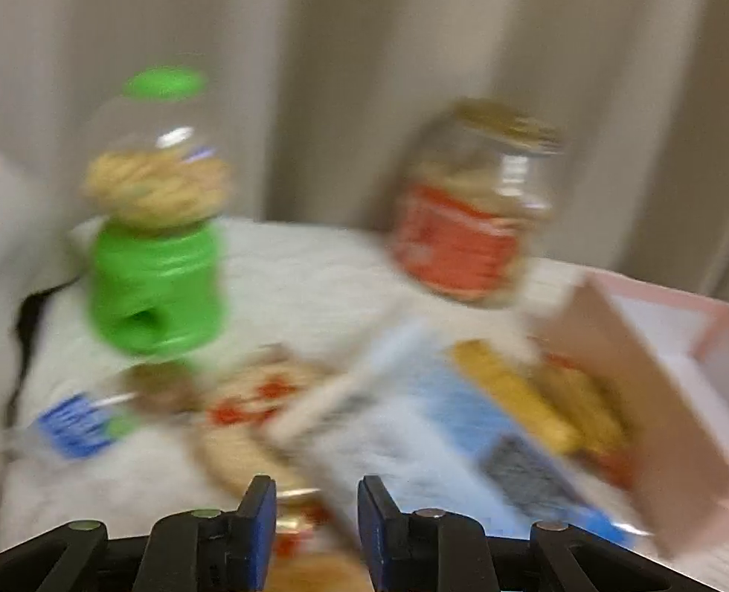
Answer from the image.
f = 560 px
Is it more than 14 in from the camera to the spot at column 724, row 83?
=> yes
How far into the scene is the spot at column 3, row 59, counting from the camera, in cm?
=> 31.6 cm
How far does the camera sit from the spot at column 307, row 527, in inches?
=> 8.7 in
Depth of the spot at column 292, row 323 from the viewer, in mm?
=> 362 mm
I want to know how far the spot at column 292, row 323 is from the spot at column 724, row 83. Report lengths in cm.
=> 47.9 cm
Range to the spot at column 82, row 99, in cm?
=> 36.9 cm
